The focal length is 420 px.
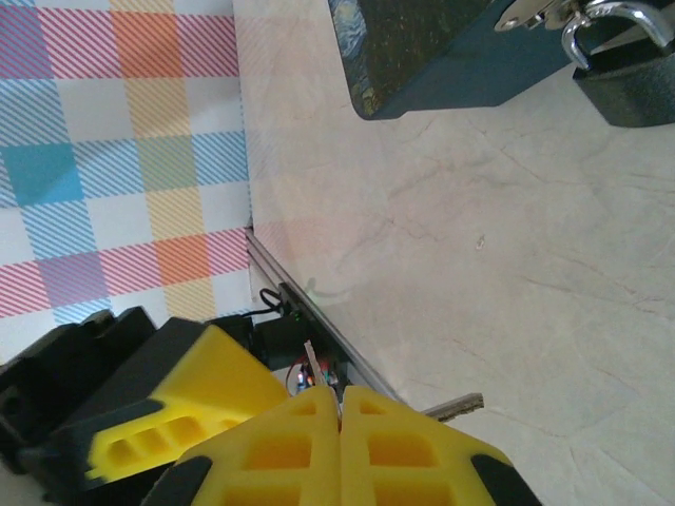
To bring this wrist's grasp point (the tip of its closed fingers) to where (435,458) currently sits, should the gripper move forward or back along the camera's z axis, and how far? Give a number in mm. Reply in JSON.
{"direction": "back", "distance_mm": 28}

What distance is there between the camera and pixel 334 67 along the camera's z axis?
35.0 cm

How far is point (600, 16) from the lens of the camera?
0.378 ft

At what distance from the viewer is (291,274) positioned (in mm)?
572

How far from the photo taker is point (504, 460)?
62mm

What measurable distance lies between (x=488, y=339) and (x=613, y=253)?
0.303ft

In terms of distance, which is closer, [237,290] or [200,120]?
[200,120]

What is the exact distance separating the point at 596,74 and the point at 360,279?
268 mm

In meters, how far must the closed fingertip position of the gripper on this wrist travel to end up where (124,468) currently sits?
0.091

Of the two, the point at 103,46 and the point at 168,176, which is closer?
the point at 103,46

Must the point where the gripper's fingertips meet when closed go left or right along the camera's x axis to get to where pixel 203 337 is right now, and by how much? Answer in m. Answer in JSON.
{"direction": "left", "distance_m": 0.047}

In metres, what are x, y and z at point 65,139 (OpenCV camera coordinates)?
(-0.393, -0.169, 0.605)

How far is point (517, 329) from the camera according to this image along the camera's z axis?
0.719 ft

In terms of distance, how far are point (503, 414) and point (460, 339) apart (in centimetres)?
4.9

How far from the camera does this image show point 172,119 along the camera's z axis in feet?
2.160

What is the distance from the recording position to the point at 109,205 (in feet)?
2.167

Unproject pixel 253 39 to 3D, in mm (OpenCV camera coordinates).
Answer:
(-102, -277, 530)

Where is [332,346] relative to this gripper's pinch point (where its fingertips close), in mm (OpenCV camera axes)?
(-1, 68, 373)

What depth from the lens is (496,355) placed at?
0.237 meters

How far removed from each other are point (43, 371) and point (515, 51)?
0.204 m

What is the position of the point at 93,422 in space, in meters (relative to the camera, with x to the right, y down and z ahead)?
(-0.075, 0.053, 0.129)

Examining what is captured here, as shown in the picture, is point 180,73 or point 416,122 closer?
point 416,122

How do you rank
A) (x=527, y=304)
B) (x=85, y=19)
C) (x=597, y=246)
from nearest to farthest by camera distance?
(x=597, y=246) < (x=527, y=304) < (x=85, y=19)

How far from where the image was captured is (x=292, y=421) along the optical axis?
0.245ft

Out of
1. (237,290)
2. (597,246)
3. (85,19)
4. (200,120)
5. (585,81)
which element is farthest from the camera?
(237,290)

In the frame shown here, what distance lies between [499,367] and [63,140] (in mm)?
656

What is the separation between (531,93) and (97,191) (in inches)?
25.64
